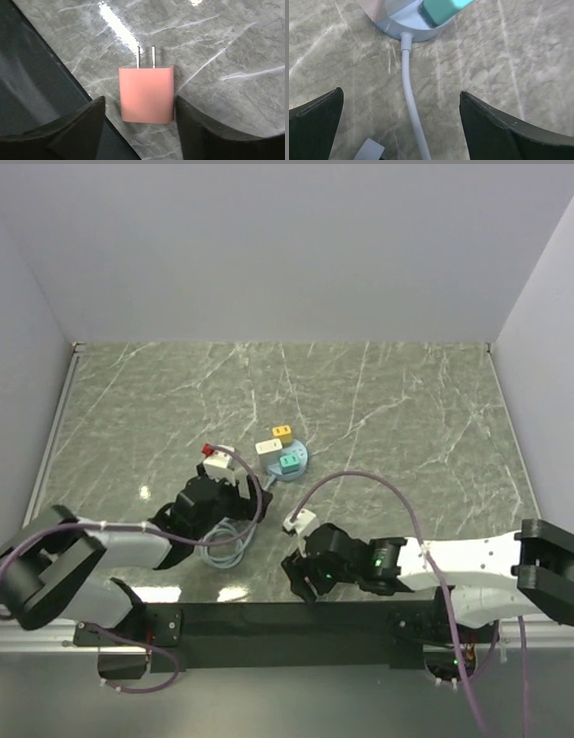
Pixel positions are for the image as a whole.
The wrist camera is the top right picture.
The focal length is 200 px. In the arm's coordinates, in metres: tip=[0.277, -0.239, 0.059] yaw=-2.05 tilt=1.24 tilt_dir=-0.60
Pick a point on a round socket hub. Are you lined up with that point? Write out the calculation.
Round socket hub: pixel (414, 34)
Going straight down, the gripper lands at: (385, 104)
Offset right in the image ≈ 0.020 m
Offset up in the image ≈ 0.067 m
Image right, in the arm's axes = (cos(yaw), sin(yaw)) = (cos(-2.05), sin(-2.05)) = (-0.461, -0.887)
Image up, in the arm's axes = (-sin(yaw), cos(yaw)) = (0.887, -0.461)
Move = offset right × image right + offset up × image up = 0.020 × (-0.461, -0.887) + 0.067 × (0.887, -0.461) = (0.050, -0.049) m
New position = tip + move = (0.277, -0.239) + (0.050, -0.049) = (0.327, -0.288) m
Length of the move = √(0.050² + (-0.049)²) = 0.070 m
Lined up (within 0.02 m)? 0.070 ≥ 0.02, so no
